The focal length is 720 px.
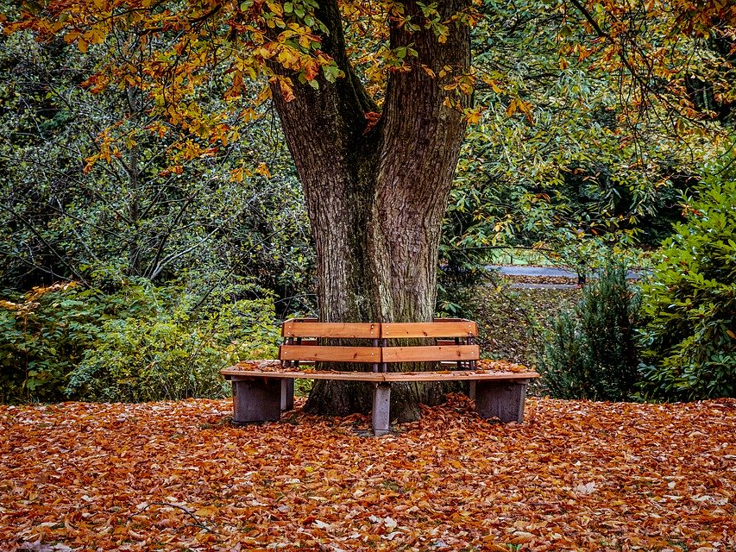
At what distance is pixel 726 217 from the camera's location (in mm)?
7405

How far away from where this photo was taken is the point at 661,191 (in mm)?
21730

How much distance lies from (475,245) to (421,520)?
7929 mm

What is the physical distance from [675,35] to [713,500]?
486cm

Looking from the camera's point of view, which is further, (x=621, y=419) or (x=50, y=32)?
(x=621, y=419)

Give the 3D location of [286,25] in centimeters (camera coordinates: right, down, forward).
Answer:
(-55, -170, 491)

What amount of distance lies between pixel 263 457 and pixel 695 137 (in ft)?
29.9

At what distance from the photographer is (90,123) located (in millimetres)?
10285

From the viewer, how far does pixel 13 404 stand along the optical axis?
29.2 ft

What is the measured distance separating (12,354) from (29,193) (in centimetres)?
263

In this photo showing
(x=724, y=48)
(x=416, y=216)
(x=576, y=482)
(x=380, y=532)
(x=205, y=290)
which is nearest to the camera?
(x=380, y=532)

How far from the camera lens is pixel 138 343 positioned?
8.44m

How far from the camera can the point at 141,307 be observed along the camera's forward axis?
9682 millimetres

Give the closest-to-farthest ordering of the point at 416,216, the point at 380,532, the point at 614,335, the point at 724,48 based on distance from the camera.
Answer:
the point at 380,532 < the point at 416,216 < the point at 614,335 < the point at 724,48

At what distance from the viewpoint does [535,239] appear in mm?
14152

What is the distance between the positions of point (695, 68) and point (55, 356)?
9.71 m

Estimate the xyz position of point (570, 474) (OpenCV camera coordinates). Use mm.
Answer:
(1348, 1322, 4788)

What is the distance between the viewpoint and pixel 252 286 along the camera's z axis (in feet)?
33.8

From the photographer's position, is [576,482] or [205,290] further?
[205,290]

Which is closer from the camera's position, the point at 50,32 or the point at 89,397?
the point at 50,32

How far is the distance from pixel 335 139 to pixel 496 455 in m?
2.93

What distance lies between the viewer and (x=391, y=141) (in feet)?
20.0

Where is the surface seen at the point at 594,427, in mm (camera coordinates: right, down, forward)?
(1936, 1291, 6141)
